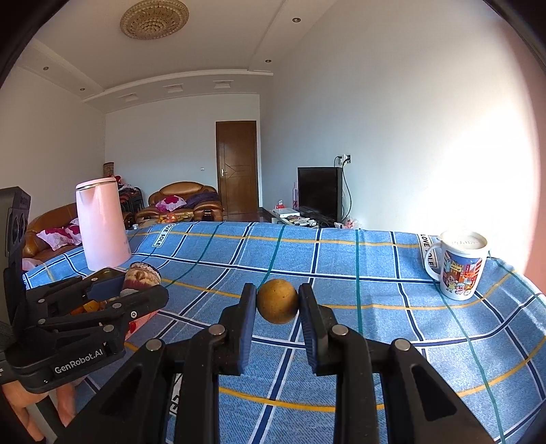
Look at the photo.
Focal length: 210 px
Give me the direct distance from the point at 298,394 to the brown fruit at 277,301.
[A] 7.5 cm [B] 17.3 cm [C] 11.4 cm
C
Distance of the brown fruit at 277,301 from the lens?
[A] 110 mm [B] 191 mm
A
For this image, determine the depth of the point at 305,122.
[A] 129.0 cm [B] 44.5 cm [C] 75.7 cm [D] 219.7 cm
D
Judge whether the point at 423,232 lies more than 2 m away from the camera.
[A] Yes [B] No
B
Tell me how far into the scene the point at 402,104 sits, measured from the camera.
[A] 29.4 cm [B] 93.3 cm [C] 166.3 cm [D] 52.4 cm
B
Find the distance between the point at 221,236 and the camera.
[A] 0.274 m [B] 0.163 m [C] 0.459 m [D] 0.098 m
C
